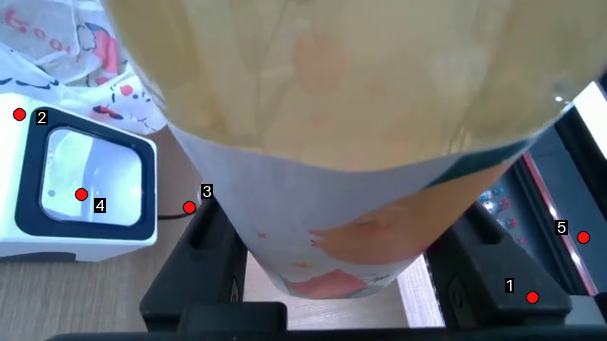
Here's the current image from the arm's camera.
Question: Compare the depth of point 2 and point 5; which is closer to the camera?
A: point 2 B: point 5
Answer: A

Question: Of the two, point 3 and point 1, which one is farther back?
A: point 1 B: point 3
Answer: B

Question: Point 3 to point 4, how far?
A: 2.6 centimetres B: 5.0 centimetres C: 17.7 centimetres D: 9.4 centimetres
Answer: C

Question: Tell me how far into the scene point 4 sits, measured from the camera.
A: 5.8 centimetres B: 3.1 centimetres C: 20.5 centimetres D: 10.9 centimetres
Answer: C

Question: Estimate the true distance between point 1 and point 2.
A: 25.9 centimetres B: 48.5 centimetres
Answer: A

